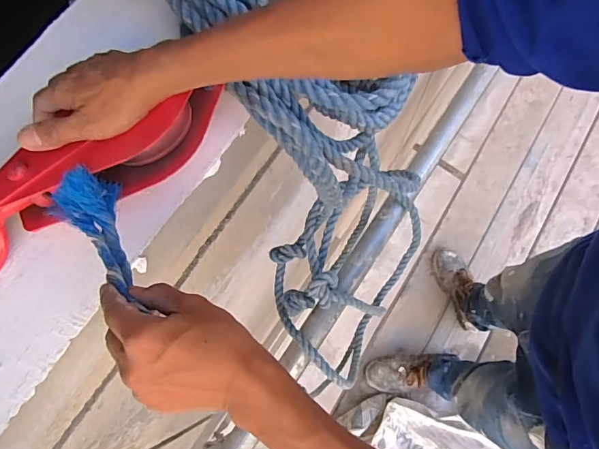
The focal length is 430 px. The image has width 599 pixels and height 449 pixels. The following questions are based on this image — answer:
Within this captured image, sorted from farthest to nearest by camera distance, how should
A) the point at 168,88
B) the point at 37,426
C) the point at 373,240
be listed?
the point at 373,240, the point at 37,426, the point at 168,88

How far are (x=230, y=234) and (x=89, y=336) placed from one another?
1.384ft

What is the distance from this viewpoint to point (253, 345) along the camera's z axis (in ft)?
1.009

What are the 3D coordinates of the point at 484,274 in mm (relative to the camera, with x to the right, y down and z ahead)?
(610, 168, 1423)

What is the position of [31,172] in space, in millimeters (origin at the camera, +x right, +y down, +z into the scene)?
(-245, -47, 393)

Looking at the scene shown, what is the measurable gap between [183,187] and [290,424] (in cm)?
27.5

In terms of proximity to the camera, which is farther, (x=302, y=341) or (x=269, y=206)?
(x=269, y=206)

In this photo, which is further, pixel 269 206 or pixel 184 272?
pixel 269 206

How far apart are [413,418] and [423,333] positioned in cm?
26.0

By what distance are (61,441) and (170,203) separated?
48.9cm

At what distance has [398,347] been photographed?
1.349 meters

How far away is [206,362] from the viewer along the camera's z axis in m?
0.294

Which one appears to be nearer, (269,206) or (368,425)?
(269,206)

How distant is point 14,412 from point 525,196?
1551mm

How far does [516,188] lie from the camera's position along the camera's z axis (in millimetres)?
1507

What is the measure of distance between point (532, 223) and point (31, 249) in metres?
1.509

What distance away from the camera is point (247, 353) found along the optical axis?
0.985 ft

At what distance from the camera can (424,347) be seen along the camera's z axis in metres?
1.353

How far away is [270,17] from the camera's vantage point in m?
0.314

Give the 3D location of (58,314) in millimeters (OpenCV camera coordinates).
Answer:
(-240, 90, 424)

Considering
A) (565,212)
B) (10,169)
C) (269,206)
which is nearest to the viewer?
(10,169)

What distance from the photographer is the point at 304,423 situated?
0.281 metres

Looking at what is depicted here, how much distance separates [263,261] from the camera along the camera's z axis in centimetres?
117.5
